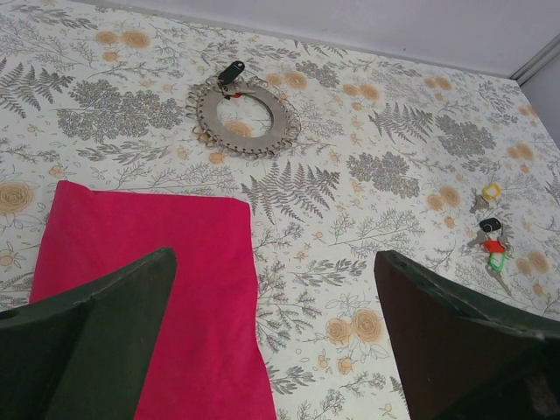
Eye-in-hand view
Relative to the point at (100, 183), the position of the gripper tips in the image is lower.
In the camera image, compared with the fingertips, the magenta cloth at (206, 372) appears lower.
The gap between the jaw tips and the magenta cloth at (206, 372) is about 228 millimeters.
